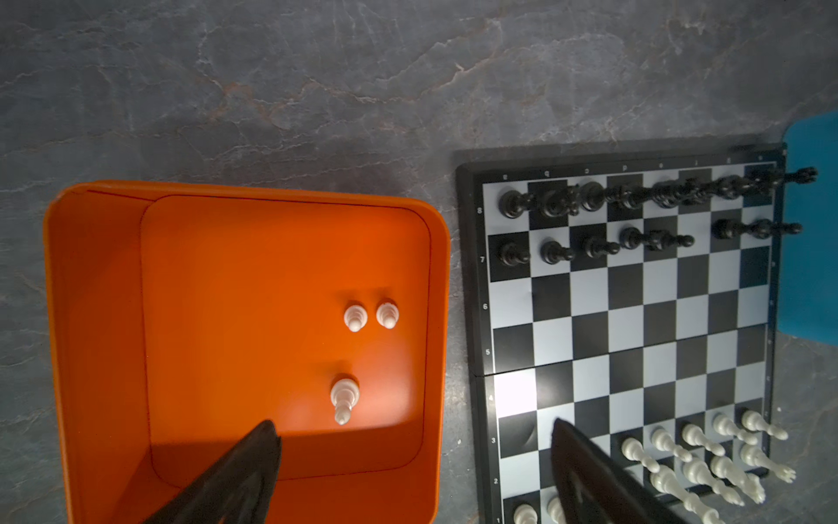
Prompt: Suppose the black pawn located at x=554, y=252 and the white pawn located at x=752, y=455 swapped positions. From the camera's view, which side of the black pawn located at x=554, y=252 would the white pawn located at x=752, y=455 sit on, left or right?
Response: Left.

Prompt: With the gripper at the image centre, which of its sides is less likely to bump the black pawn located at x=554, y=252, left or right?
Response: Left.

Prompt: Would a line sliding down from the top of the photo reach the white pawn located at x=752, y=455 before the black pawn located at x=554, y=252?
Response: No.

